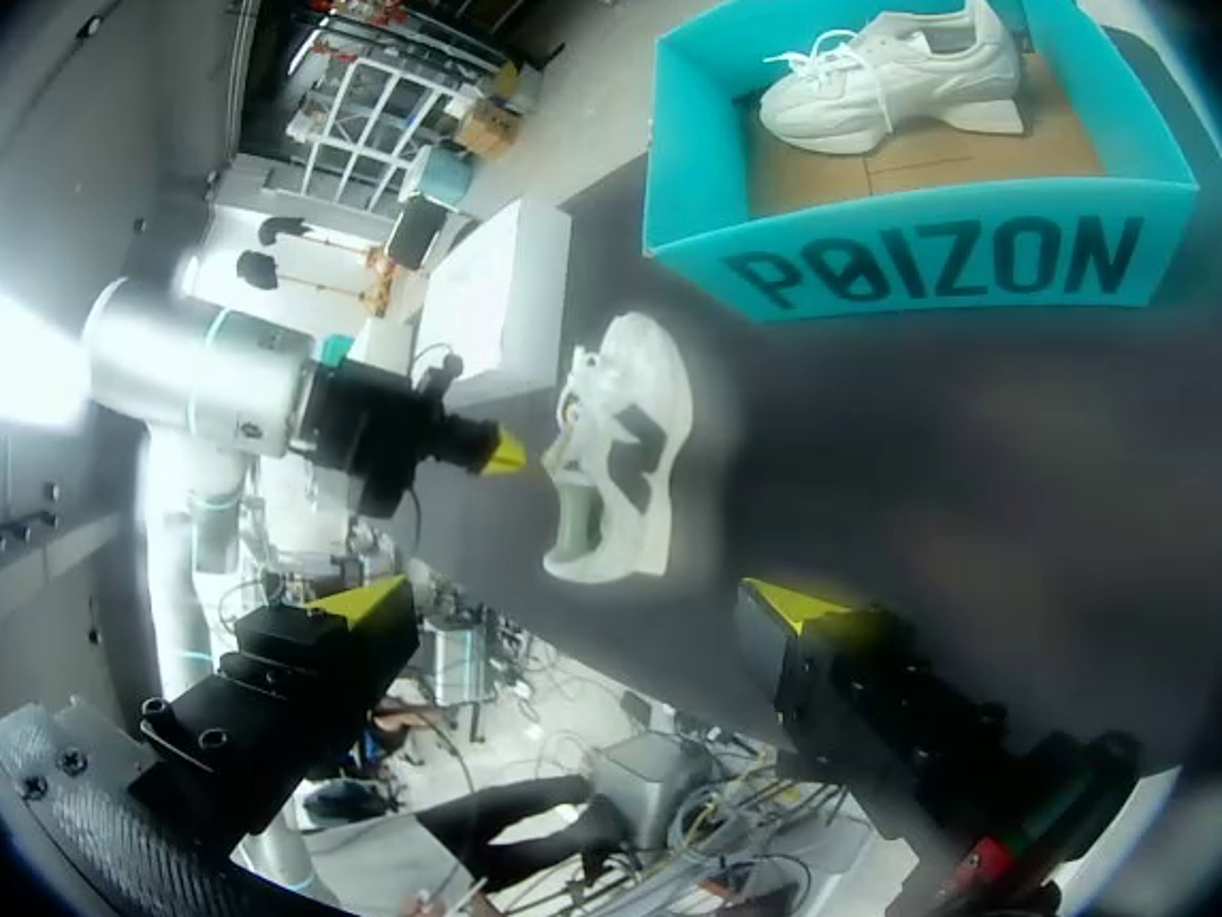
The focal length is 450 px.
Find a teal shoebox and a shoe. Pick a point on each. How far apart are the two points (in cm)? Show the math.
Teal shoebox: pixel (811, 274), depth: about 28.2 cm
Shoe: pixel (625, 406), depth: about 43.9 cm
Offset in the image plane: about 15.3 cm
Depth offset = 43.9 - 28.2 = 15.7 cm
Total distance = sqrt(offset in the image plane^2 + depth offset^2) = sqrt(15.3^2 + 15.7^2) = 21.9 cm
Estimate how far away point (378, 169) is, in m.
3.948
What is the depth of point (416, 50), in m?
2.206
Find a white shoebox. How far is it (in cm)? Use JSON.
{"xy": [497, 291], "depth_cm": 62.9}
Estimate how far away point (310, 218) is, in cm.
384.8
